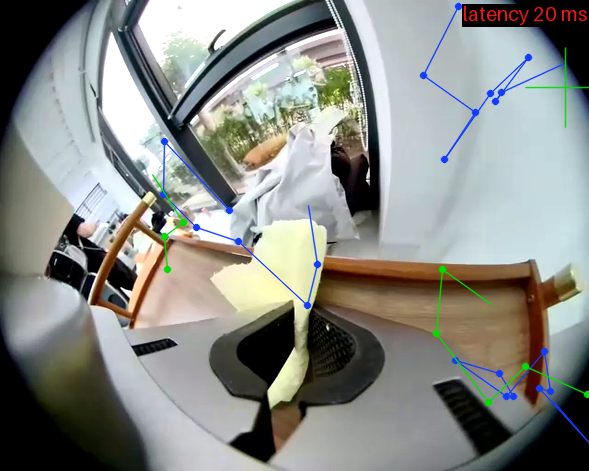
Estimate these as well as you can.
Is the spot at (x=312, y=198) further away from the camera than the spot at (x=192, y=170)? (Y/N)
N
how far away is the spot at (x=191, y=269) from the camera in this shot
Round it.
21 centimetres
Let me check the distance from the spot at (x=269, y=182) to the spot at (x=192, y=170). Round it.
65 centimetres
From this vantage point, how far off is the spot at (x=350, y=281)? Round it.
11 centimetres
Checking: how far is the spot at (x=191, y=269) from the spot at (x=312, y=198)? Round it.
26 centimetres
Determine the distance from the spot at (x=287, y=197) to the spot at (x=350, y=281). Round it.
24 centimetres
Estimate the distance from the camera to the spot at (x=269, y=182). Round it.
42 centimetres
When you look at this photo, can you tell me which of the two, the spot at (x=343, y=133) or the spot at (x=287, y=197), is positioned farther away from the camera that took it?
the spot at (x=343, y=133)
